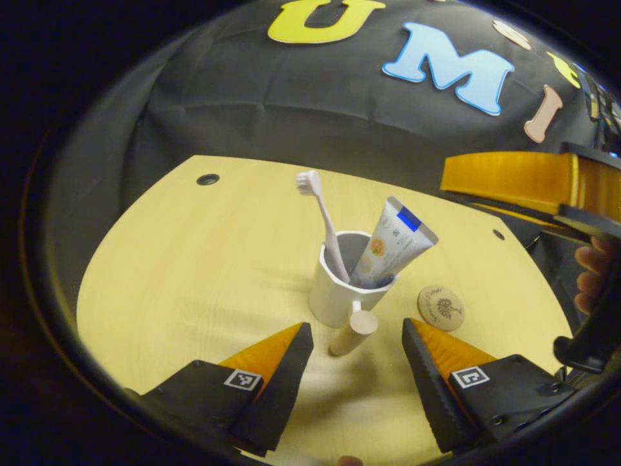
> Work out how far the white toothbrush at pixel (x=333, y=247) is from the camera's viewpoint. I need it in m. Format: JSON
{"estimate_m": 0.170}
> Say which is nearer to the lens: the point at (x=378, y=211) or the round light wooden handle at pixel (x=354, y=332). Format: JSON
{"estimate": "round light wooden handle at pixel (x=354, y=332)"}
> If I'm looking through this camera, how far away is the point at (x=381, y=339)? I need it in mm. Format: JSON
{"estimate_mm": 198}
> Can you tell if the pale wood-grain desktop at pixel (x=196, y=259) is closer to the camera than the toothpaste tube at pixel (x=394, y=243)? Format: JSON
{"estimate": false}
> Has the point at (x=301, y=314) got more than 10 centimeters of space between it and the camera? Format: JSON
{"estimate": true}
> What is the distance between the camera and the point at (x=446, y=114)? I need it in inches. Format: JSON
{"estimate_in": 15.0}
